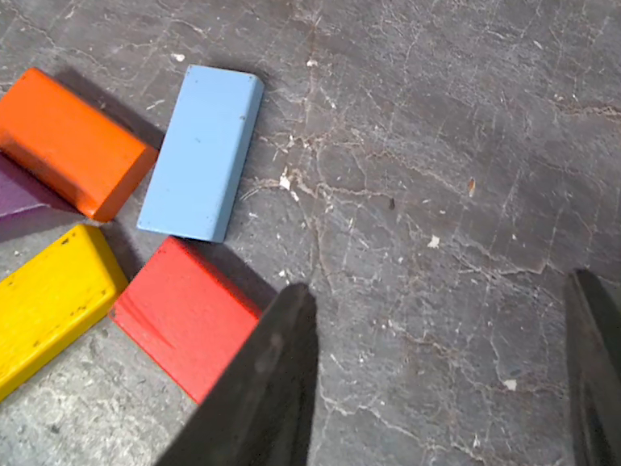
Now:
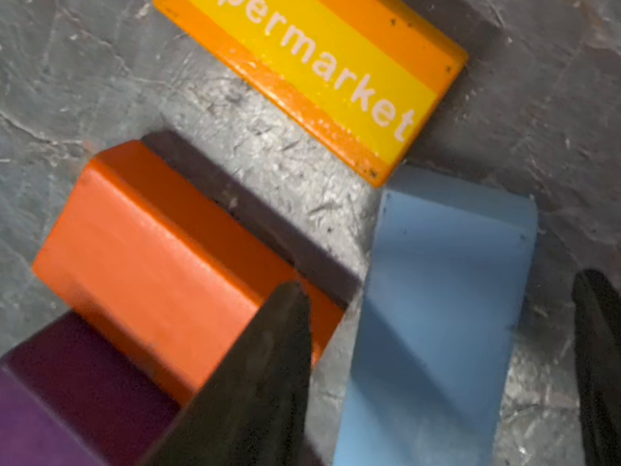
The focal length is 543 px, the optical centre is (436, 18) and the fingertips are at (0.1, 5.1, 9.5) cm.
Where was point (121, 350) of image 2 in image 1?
[25, 166]
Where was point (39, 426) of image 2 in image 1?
out of view
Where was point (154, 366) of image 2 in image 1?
[44, 169]
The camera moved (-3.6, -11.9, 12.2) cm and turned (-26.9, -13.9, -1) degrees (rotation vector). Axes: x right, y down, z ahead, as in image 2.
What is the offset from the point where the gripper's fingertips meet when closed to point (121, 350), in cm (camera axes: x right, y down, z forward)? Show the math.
Match in image 1: (25, 166)
Lens distortion: small
Without the rotation = (25, 166) rotated by (26.9, 13.9, 1) degrees = (207, -103)
Parallax in y = -103 - 350 = -453 px
Pixels from centre = -103 - 18 = -121 px
Depth = (focal length × move down - pixels from centre × move ahead) / parallax = (543 × (-11.9) - (-121) × 12.2) / (-453) = (-6461.7 - (-1476.2)) / (-453) = -4985.5 / (-453) = 11.0 cm
Right of the camera ≈ -6.4 cm
Down from the camera ≈ 6.3 cm
From the fingertips = (right, down, depth) - fingertips = (-6.4, 6.3, 11.0) - (0.1, 5.1, 9.5) = (-6.5, 1.2, 1.5) cm
Between the fingers? no
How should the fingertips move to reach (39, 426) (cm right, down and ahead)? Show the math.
Match in image 1: out of view, so can't triangulate
Depth by eye ≈ 9.8 cm
Right of the camera ≈ -7.2 cm
Down from the camera ≈ 6.9 cm
From the fingertips = (right, down, depth) - fingertips = (-7.2, 6.9, 9.8) - (0.1, 5.1, 9.5) = (-7.3, 1.8, 0.3) cm
Between the fingers? no
